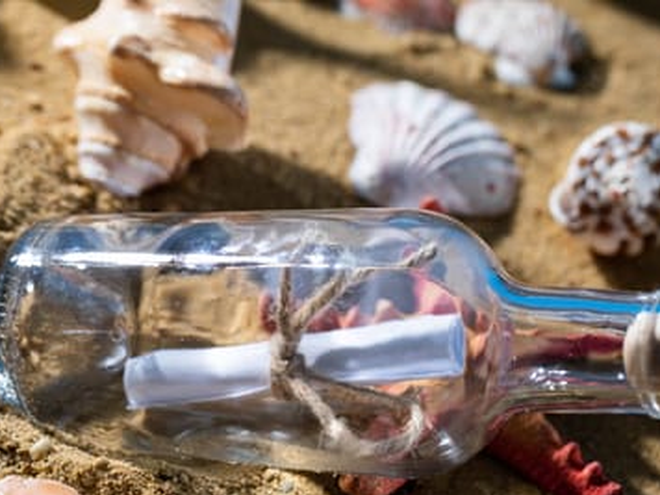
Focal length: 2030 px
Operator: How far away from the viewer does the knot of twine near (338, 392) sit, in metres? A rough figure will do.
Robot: 0.40
